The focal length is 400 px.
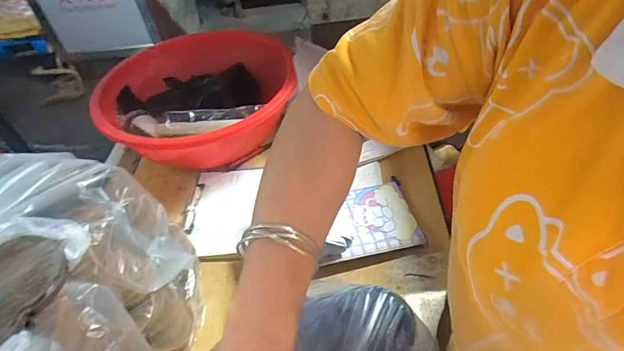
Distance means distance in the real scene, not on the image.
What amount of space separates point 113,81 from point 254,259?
83.2 centimetres

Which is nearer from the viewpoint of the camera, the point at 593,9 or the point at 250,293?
the point at 593,9

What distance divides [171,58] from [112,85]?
0.150m

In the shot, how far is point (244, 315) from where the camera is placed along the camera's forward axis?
0.274 m

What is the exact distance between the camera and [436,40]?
0.247 m

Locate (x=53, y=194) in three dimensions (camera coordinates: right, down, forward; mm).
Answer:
(-284, 21, 437)

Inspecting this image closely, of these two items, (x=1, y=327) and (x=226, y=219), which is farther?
(x=226, y=219)

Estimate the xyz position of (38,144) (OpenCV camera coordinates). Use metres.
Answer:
(-1.471, -0.164, 2.138)

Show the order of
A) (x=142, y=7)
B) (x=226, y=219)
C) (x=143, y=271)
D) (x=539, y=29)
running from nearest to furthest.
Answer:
(x=539, y=29) < (x=143, y=271) < (x=226, y=219) < (x=142, y=7)

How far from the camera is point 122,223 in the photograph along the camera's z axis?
449 mm

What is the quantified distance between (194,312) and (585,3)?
1.904 ft

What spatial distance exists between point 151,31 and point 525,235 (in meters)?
2.827

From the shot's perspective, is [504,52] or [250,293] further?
[250,293]

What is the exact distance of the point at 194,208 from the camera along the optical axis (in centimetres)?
74.4

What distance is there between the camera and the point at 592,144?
18.6 cm

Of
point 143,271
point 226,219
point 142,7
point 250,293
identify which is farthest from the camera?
point 142,7

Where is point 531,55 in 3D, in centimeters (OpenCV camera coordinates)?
(11.7, -6.4, 21.3)

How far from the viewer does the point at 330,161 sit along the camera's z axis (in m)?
0.318

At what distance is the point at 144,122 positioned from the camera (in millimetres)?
831

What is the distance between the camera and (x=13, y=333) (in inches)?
13.63

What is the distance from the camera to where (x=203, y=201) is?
2.488 feet

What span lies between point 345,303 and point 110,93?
80.1 centimetres

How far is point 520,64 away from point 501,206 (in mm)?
79
